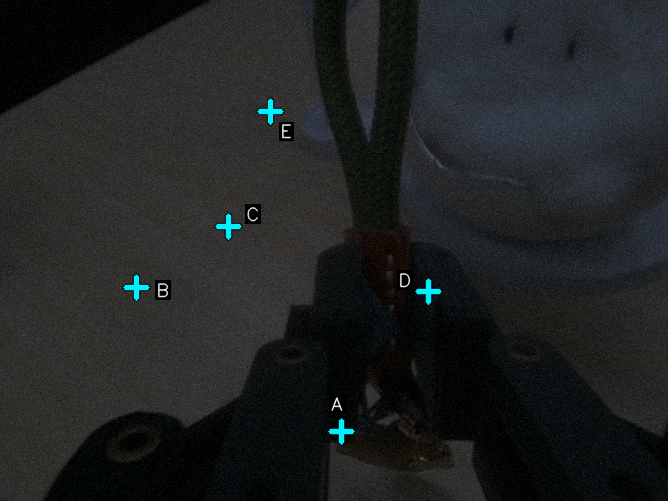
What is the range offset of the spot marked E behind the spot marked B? 0.110m
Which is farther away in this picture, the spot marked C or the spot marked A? the spot marked C
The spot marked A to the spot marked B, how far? 0.225m
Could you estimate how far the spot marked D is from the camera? 0.084m
